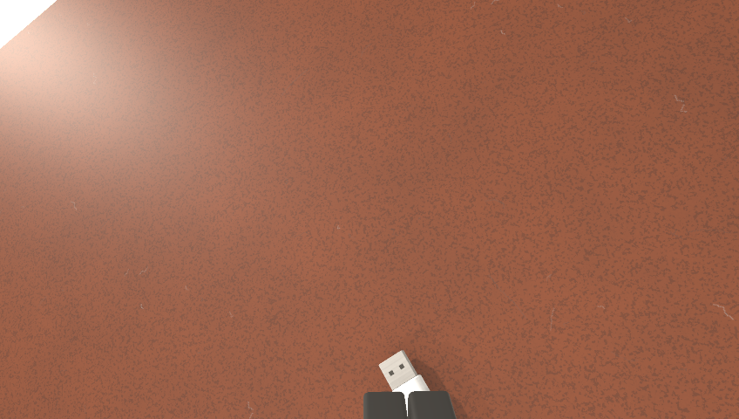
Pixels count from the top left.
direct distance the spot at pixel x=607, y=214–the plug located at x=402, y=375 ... 11.0 centimeters
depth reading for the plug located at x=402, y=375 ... 19.3 centimeters
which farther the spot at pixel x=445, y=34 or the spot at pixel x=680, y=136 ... the spot at pixel x=445, y=34
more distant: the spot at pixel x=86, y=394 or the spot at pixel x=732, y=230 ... the spot at pixel x=86, y=394
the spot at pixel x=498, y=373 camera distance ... 18.9 centimeters
